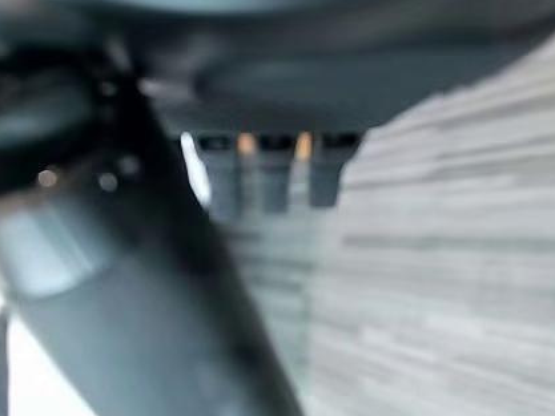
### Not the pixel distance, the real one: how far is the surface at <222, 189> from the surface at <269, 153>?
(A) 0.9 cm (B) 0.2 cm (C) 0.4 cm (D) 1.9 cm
D

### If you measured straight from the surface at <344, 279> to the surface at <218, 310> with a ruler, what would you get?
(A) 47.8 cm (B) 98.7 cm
B

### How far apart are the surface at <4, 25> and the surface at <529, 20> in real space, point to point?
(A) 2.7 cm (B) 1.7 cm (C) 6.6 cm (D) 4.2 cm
C

